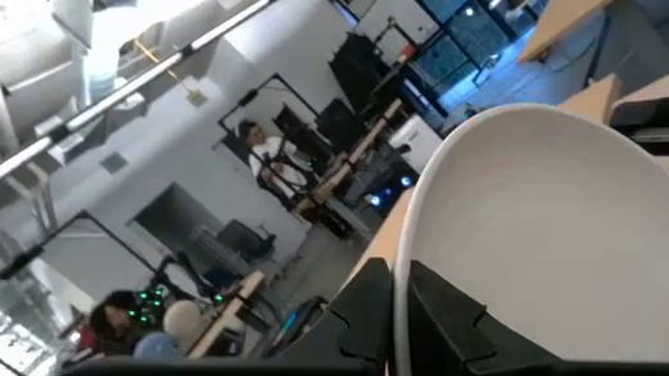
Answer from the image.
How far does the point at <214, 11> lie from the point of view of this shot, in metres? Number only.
4.547
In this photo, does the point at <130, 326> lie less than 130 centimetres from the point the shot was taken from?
No
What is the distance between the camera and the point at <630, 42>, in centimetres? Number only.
201.7
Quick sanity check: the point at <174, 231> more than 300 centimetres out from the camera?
Yes
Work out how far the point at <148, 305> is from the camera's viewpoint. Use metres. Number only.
2.620
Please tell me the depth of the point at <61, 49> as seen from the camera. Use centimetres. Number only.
357.8
